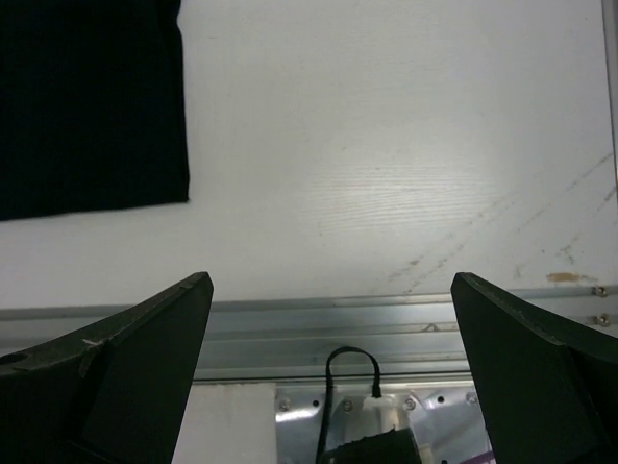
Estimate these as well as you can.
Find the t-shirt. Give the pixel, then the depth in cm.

<91, 93>, 42.1 centimetres

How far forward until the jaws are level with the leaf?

not in this picture

